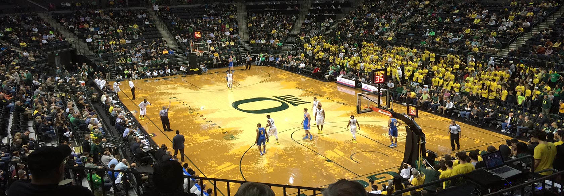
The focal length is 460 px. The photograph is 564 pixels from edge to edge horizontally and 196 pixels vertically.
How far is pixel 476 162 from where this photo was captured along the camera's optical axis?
31.5 feet

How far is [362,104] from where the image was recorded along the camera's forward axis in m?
23.3

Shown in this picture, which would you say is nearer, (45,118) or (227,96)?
(45,118)

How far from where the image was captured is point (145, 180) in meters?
11.0

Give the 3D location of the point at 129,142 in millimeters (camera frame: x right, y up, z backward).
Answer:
(-5505, -1607, -16438)

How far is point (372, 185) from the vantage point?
12109 millimetres

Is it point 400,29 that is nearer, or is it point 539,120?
point 539,120

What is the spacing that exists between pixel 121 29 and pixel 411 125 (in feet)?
105

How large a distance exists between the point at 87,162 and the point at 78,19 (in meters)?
31.4

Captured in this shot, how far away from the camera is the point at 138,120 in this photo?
72.9ft

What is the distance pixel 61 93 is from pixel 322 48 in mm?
20767

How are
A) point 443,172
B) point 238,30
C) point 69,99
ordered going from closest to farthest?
point 443,172 < point 69,99 < point 238,30

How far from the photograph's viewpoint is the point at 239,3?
48688 mm

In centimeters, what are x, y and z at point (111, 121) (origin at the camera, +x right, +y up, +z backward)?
(-753, -104, -2019)

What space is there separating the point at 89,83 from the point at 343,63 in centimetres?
1760

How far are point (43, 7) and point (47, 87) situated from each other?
72.5 ft

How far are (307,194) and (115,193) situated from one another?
7716 mm

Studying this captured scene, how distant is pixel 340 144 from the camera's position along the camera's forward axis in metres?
17.9

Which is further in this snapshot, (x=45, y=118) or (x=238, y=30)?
(x=238, y=30)

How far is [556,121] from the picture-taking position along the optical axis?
18016mm

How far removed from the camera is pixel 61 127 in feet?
50.4

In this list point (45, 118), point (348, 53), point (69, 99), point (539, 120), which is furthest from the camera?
point (348, 53)

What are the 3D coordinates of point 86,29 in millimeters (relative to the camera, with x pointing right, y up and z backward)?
(-16610, 5779, -38719)
